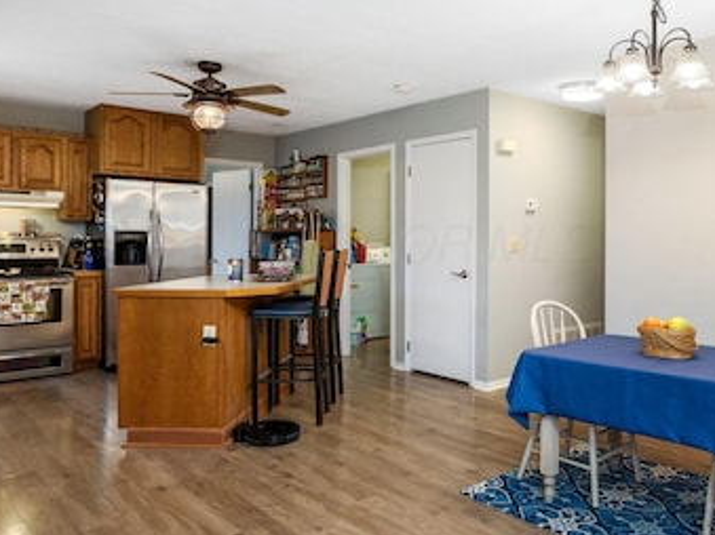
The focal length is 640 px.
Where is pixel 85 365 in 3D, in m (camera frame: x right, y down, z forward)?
(-2.41, 0.88, 6.30)

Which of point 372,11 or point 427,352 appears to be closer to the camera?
point 372,11

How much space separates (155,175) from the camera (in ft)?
21.1

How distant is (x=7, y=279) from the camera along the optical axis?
5831mm

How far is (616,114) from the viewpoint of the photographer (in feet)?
13.0

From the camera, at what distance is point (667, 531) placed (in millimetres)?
2529

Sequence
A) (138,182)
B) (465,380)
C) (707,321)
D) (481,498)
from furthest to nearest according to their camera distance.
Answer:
(138,182), (465,380), (707,321), (481,498)

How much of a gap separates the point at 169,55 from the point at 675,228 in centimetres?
352

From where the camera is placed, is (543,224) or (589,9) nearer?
(589,9)

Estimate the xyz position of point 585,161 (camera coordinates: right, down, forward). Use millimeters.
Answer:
(2126, -993, 5626)

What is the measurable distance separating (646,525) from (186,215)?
509 centimetres

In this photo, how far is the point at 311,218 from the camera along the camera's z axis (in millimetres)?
6709

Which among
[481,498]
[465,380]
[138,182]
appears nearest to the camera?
[481,498]

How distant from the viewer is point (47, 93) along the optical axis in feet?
19.3

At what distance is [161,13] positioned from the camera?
366 cm

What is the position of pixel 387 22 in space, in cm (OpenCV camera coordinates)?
(18, -140, 358)

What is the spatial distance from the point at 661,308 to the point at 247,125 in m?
4.71

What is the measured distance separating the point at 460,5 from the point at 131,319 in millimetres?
2613

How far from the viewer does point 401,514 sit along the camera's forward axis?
9.44 ft

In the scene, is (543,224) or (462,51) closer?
(462,51)

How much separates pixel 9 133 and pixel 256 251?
8.32 ft

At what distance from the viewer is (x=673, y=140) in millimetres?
3662

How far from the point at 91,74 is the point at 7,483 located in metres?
3.00
